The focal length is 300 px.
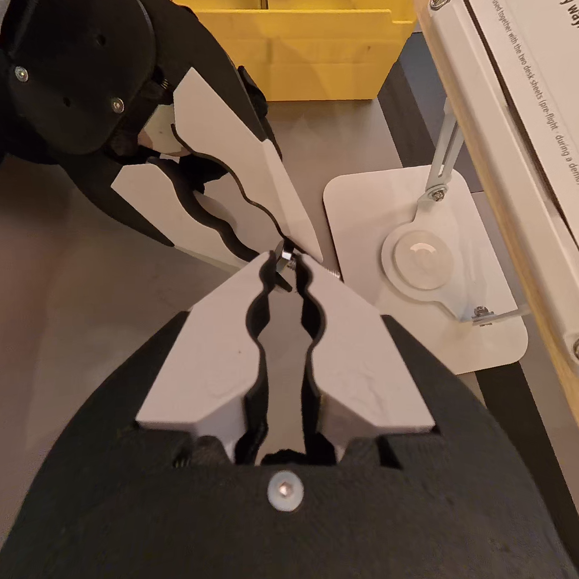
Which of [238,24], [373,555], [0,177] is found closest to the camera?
[373,555]

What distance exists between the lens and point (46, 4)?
4.51 inches

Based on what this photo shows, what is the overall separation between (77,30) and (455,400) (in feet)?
0.61

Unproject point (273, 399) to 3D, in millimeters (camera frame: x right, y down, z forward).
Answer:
(-14, 98, 266)

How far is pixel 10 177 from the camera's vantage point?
0.30 meters

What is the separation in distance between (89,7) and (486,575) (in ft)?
0.64

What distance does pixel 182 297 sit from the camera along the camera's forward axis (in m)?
0.28

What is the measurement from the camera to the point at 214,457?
0.188 ft

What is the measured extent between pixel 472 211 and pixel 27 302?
458mm

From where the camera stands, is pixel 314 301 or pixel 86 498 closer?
pixel 86 498

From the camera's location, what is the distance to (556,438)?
275mm

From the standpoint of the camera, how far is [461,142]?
0.25 metres

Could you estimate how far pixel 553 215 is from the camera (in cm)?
13.3

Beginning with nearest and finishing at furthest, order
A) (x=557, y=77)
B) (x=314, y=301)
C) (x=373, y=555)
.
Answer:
(x=373, y=555) → (x=314, y=301) → (x=557, y=77)

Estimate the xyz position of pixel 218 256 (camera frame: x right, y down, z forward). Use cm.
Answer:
(-3.6, -1.7, 15.1)

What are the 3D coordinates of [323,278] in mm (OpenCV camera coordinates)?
(13, -4, 113)

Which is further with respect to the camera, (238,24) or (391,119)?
(391,119)

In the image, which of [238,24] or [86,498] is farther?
[238,24]

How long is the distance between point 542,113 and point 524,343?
0.23 metres

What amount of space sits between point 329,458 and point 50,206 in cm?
36.2

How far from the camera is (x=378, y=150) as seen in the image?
0.35 meters

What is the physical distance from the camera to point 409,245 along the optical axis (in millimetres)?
306
